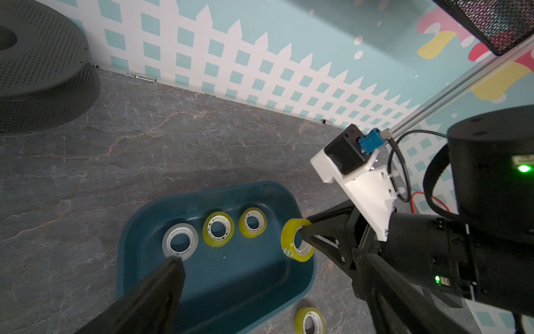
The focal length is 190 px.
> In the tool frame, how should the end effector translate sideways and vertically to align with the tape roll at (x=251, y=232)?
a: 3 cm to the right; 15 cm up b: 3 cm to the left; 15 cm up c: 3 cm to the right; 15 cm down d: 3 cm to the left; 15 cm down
d
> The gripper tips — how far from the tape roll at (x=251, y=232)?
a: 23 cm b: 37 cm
a
